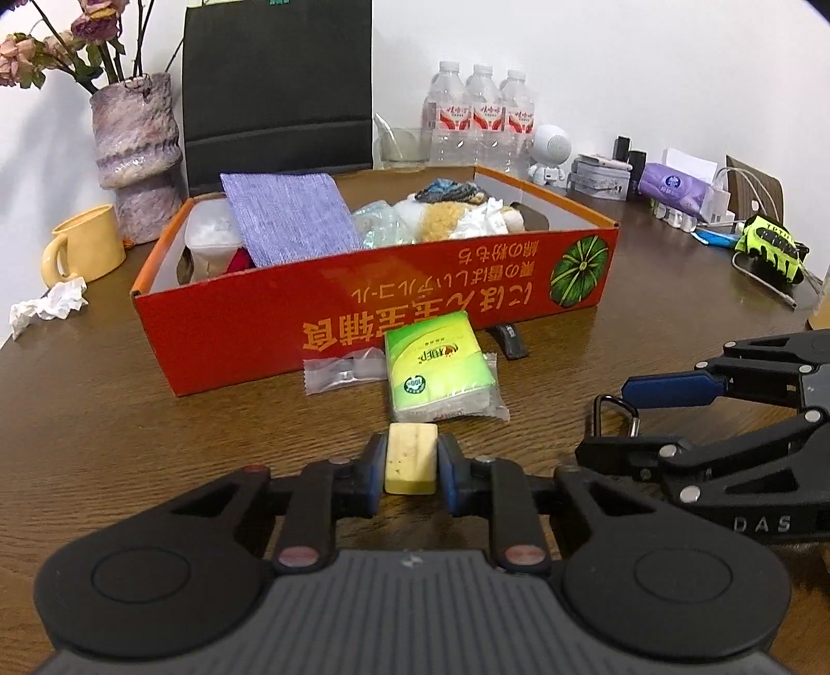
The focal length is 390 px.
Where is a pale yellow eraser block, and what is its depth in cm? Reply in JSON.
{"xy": [410, 457], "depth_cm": 15.0}
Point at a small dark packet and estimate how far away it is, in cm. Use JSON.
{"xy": [511, 340], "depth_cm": 24.8}
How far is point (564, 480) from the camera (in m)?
0.088
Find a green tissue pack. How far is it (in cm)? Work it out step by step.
Position in the image: (439, 368)
Edge pixels: (388, 375), (489, 364)
Apparent span = √((489 − 388)² + (375 − 364)²) = 102 px
Physical span ≈ 5.2 cm
Distance from the camera = focal length × physical span / apparent span = 390 × 5.2 / 102 = 19.9 cm
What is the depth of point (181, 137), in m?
0.441
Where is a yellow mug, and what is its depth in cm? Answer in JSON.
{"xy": [86, 249], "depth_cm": 33.1}
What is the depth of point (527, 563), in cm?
5.7
